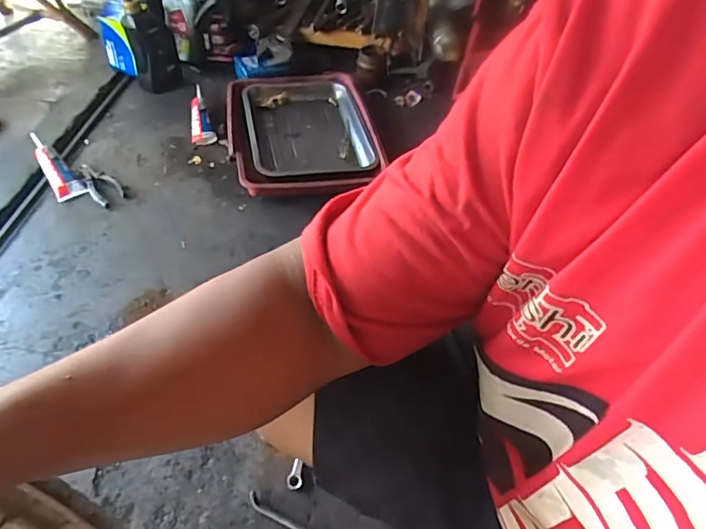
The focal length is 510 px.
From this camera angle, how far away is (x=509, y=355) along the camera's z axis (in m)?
0.278

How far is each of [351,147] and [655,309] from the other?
1022 millimetres

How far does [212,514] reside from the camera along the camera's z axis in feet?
2.155

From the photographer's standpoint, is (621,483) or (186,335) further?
(186,335)

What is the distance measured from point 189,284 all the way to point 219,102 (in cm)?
63.9

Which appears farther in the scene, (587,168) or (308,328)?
(308,328)

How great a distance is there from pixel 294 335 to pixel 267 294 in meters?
0.030

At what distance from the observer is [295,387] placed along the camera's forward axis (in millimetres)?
313

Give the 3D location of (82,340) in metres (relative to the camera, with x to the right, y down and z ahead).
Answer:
(-0.454, 0.128, 0.813)

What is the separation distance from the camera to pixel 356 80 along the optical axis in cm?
133.4

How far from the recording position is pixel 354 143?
3.893ft

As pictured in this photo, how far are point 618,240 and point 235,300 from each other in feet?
0.646

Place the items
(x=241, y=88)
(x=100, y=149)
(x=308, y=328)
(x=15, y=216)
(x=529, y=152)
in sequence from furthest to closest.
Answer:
(x=241, y=88) → (x=100, y=149) → (x=15, y=216) → (x=308, y=328) → (x=529, y=152)

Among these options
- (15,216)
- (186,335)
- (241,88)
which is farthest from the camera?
(241,88)

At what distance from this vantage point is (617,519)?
248 mm

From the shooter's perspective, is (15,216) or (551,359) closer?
(551,359)

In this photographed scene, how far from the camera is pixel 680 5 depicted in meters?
0.191

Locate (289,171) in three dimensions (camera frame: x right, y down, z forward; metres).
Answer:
(-0.137, -0.196, 1.062)

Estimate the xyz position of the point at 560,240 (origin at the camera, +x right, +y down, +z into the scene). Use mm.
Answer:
(88, -10, 225)

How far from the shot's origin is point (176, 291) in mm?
899

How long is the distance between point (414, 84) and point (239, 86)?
0.466m

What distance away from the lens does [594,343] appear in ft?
0.769

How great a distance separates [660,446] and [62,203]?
3.633 ft
